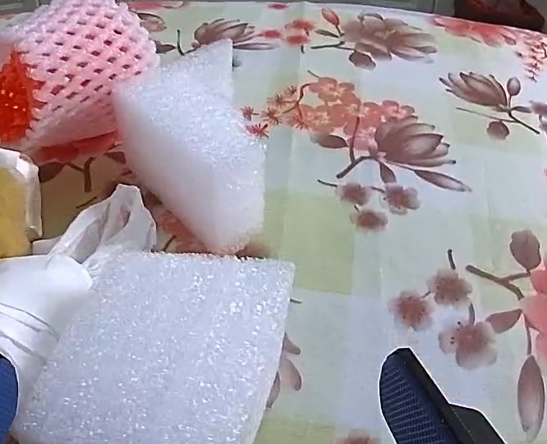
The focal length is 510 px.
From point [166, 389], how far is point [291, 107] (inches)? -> Around 8.6in.
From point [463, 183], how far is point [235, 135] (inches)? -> Around 5.2in.
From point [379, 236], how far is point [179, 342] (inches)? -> Around 5.2in.
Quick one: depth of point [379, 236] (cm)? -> That's 22.7cm.
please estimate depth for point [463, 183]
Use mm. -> Maybe 254mm.
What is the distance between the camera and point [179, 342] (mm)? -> Somewhere near 118mm.
